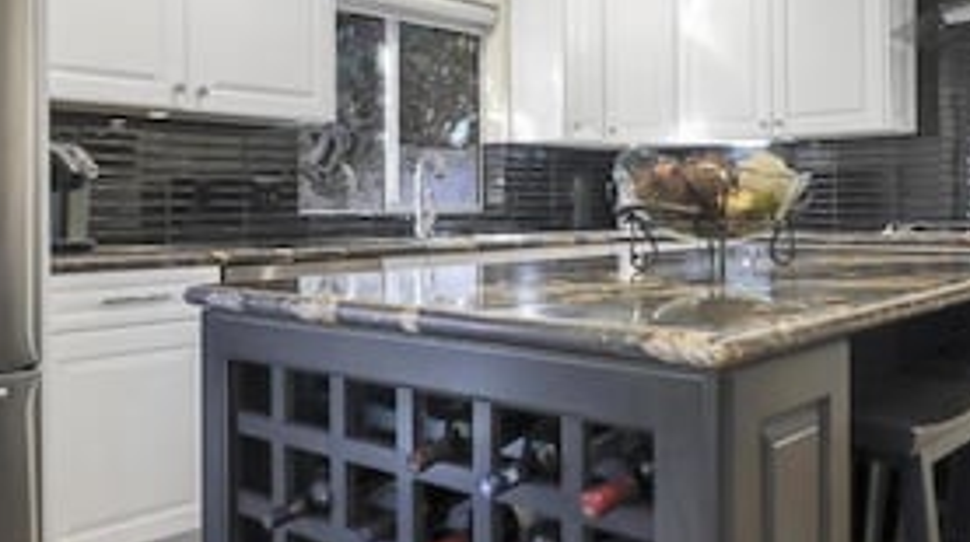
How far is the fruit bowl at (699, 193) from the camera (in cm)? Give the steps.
Opposite edges: (614, 184), (808, 184)
Physical size ≈ 31.7 cm
Size in the image = 808 - 614 = 194 px
Focal length ≈ 970 px
Depth = focal length × physical size / size in the image = 970 × 31.7 / 194 = 158.5 cm
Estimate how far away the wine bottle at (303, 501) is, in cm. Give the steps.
Opposite edges: (269, 529), (331, 488)
Physical size ≈ 11.5 cm
Size in the image = √((331 - 269)² + (529 - 488)²) = 74 px
Depth = focal length × physical size / size in the image = 970 × 11.5 / 74 = 150.7 cm
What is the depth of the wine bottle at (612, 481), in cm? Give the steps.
Opposite edges: (579, 500), (655, 467)
Physical size ≈ 9.4 cm
Size in the image = √((655 - 579)² + (500 - 467)²) = 83 px
Depth = focal length × physical size / size in the image = 970 × 9.4 / 83 = 109.9 cm
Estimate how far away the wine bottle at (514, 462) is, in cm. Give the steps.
Opposite edges: (478, 482), (560, 457)
Physical size ≈ 10.7 cm
Size in the image = √((560 - 478)² + (482 - 457)²) = 86 px
Depth = focal length × physical size / size in the image = 970 × 10.7 / 86 = 120.7 cm
